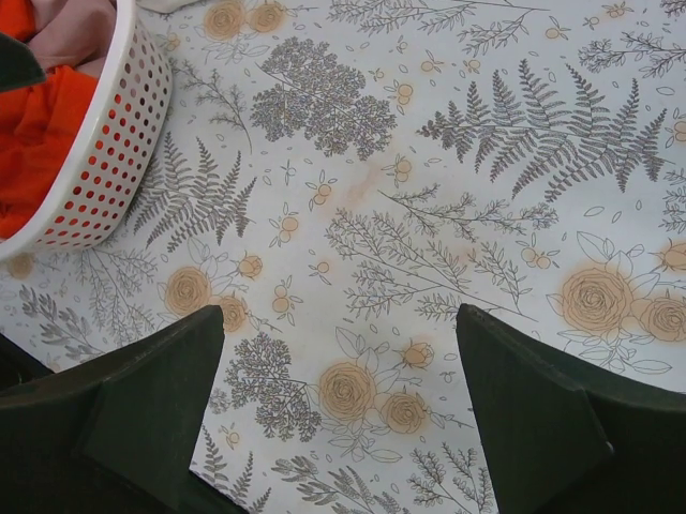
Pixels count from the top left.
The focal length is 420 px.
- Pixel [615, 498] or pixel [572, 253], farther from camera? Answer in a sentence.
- Seen from the camera, of pixel [615, 498] and pixel [572, 253] the further one is pixel [572, 253].
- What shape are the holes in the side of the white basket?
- Small and round
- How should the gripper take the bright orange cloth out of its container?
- Pinch a loose fold of the cloth and lift it slowly so it doesn't drag the other fabric out with it.
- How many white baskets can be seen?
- There is one white basket.
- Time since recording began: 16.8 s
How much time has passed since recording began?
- 16.8 s have passed since recording began.
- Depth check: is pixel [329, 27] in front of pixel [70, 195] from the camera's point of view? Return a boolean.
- False
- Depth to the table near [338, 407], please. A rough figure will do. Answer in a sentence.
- From where the picture was taken, the table near [338, 407] is about 29 cm away.
